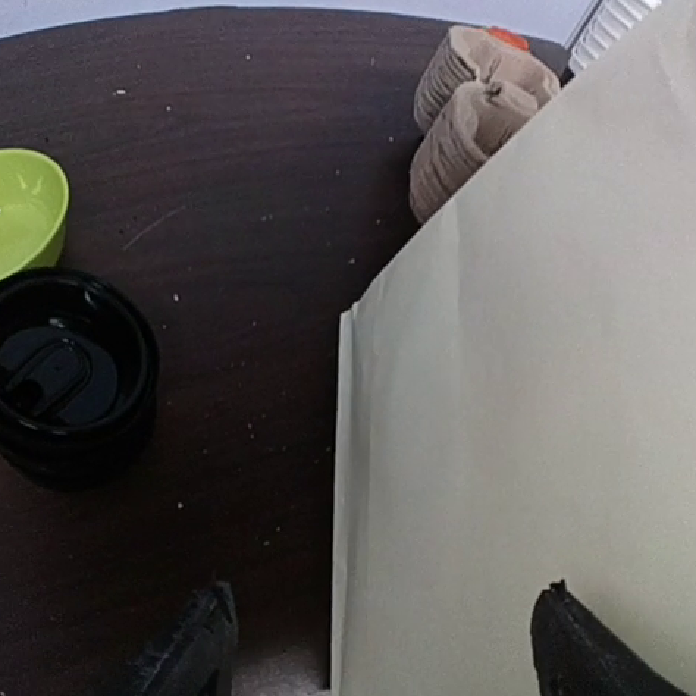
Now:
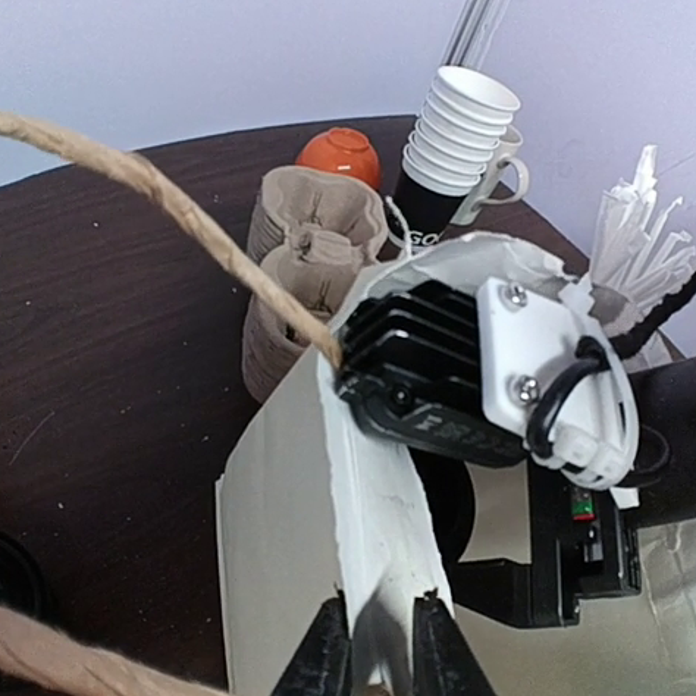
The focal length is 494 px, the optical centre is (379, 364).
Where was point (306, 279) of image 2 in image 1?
[490, 123]
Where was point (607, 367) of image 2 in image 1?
moved
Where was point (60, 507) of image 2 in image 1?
[175, 299]
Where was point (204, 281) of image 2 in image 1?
[360, 124]
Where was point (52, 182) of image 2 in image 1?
[201, 17]
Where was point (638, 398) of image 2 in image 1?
moved
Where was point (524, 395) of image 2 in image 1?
moved
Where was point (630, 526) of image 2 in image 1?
moved
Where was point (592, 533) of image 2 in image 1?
moved
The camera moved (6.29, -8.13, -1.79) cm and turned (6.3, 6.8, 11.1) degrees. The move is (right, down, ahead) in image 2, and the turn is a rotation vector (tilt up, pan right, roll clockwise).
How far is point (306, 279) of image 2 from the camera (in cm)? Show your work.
Same point in image 1: (490, 123)
Lens distortion: too large to triangulate
Depth ≈ 35.7 cm
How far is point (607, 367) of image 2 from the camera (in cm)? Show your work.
Same point in image 1: it moved, so can't triangulate
Depth ≈ 11.0 cm
